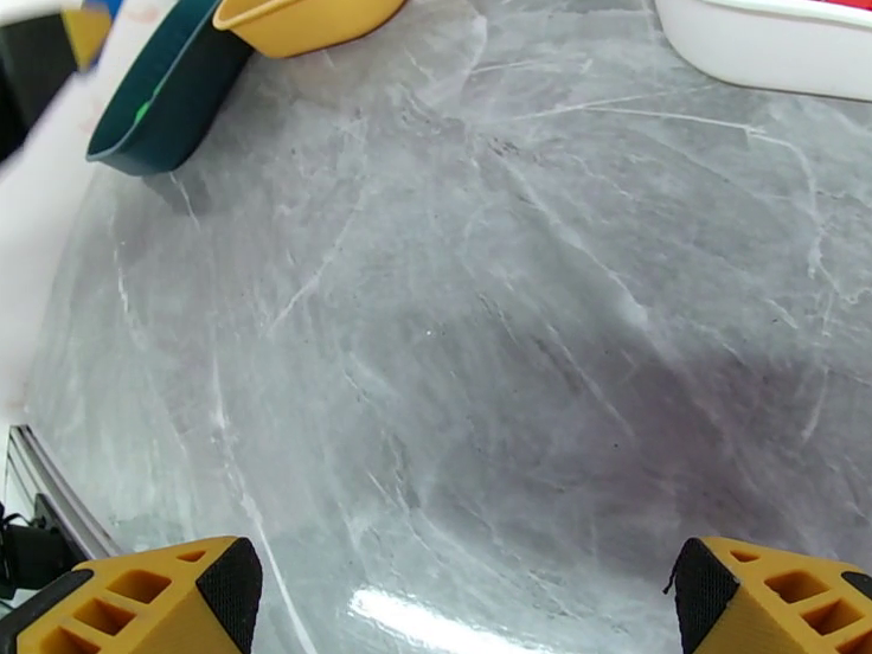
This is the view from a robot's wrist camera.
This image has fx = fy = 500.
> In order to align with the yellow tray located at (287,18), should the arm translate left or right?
Left.
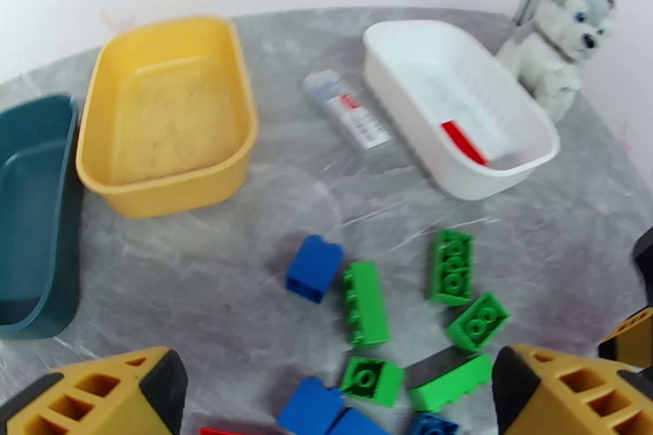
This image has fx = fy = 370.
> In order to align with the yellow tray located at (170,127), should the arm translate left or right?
Left.
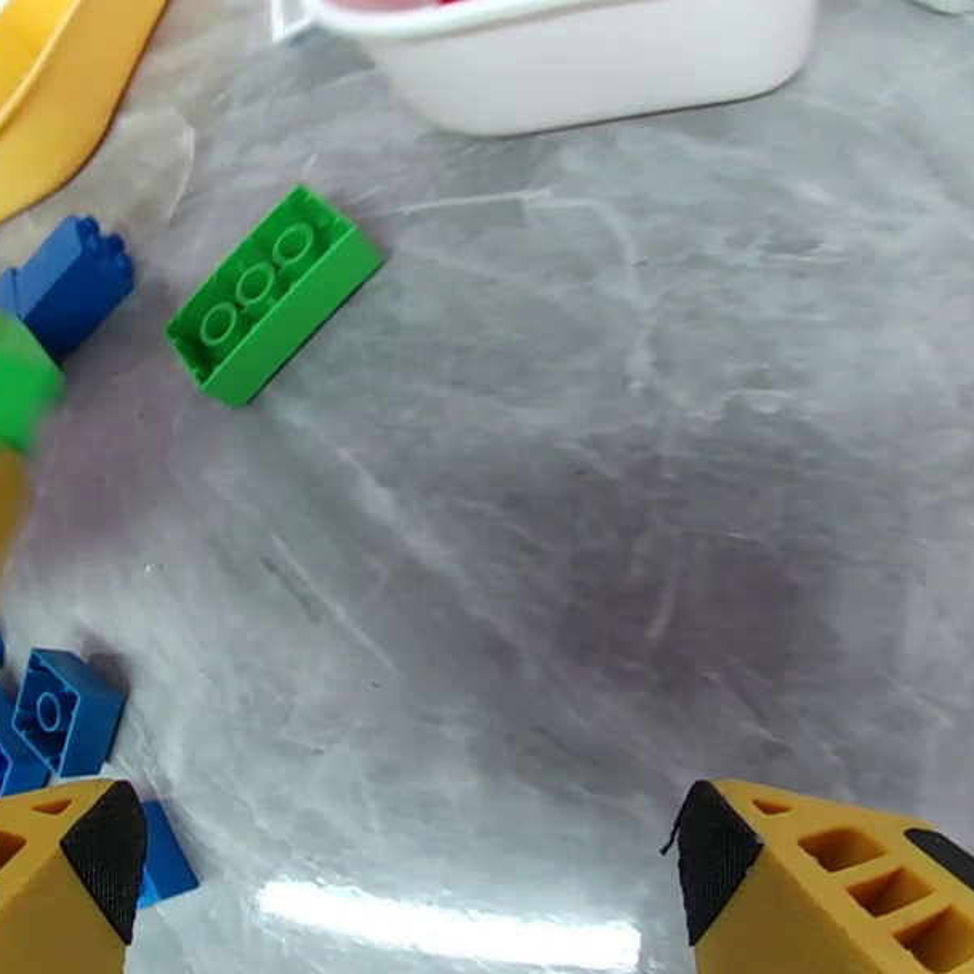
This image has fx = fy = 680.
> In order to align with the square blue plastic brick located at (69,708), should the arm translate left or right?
Left.
